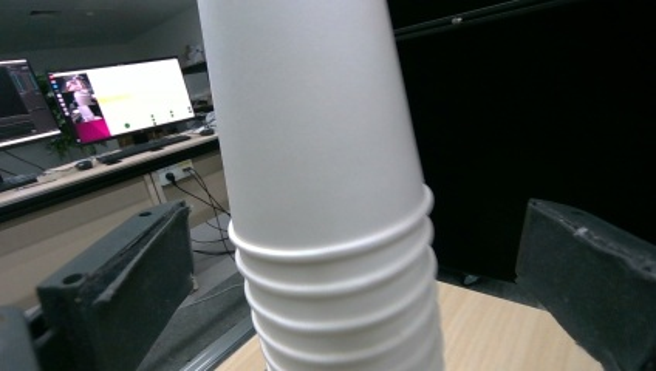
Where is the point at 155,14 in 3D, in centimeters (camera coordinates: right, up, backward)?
(-238.5, 237.1, -460.6)

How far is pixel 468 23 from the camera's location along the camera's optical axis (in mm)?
903

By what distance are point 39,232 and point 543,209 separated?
58.74 inches

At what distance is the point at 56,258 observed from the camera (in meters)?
1.183

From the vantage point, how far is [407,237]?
4.73 inches

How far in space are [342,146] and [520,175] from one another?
964 mm

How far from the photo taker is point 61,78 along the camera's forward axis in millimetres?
1456

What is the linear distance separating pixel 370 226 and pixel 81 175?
140.8 cm

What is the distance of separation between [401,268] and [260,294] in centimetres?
5.4

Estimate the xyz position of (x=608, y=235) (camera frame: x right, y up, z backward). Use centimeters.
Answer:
(5.8, -1.0, -6.8)

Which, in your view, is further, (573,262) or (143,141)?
(143,141)

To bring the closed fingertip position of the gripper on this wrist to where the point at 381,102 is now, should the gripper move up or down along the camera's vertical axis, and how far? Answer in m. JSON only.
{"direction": "up", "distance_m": 0.035}

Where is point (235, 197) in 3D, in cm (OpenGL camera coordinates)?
(-3.3, -0.4, -12.2)

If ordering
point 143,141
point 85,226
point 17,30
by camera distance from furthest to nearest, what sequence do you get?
point 17,30 > point 143,141 > point 85,226

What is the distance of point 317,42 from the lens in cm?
9.9

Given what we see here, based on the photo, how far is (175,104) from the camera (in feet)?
5.670

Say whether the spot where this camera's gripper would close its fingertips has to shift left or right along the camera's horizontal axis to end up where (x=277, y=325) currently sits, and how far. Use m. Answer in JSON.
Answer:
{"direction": "left", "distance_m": 0.029}

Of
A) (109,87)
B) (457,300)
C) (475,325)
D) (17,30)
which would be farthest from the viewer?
(17,30)

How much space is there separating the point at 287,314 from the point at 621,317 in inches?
3.77

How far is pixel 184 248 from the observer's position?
87 mm

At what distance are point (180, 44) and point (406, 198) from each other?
553.4 centimetres

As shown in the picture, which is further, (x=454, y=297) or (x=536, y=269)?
(x=454, y=297)

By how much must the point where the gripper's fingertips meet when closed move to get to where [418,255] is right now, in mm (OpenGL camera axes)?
(24, -18, -11)

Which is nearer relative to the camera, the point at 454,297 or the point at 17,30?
the point at 454,297

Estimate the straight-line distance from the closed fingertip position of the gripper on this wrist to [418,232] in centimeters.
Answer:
2.8

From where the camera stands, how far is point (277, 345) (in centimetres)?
13.2

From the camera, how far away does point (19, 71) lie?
4.517 feet
